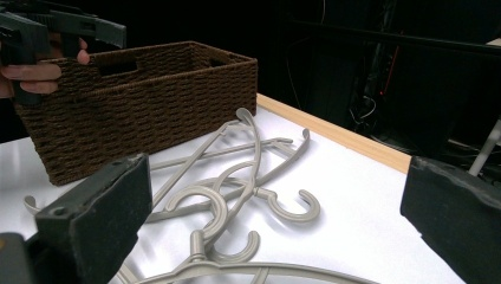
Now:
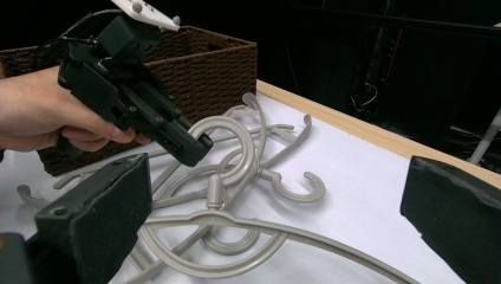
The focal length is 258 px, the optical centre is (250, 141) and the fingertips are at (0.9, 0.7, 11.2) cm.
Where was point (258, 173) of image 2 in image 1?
[253, 192]
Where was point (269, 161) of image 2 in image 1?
[267, 176]
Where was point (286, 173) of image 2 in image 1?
[282, 189]
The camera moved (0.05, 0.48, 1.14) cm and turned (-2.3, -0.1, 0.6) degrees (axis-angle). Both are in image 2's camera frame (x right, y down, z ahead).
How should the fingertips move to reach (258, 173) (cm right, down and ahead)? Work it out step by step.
Match in image 1: (253, 192)
Lens distortion: small
Without the rotation = (253, 192) rotated by (2.3, 0.1, -0.6) degrees = (254, 181)
Shift in y = 181 - 173 = 8 px, too small to triangulate
Depth by eye ~ 34.3 cm
Right of the camera = (x - centre x) * depth / focal length = (258 - 250) * 34.3 / 258 = 1.1 cm
Down from the camera = (y - centre y) * depth / focal length = (173 - 141) * 34.3 / 258 = 4.3 cm
From the fingertips = (right, down, depth) - fingertips = (1.1, 4.3, 34.3) - (0.9, 0.7, 11.2) = (0.2, 3.6, 23.1) cm
Would closing now pinch that exact spot? no
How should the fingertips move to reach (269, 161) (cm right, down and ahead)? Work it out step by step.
Match in image 1: (267, 176)
Lens distortion: small
Without the rotation = (267, 176) rotated by (2.3, 0.1, -0.6) degrees = (268, 165)
Shift in y = 165 - 161 = 4 px, too small to triangulate
Depth by eye ~ 36.6 cm
Right of the camera = (x - centre x) * depth / focal length = (269 - 250) * 36.6 / 258 = 2.7 cm
Down from the camera = (y - centre y) * depth / focal length = (161 - 141) * 36.6 / 258 = 2.8 cm
From the fingertips = (right, down, depth) - fingertips = (2.7, 2.8, 36.6) - (0.9, 0.7, 11.2) = (1.8, 2.1, 25.4) cm
Would closing now pinch that exact spot? no
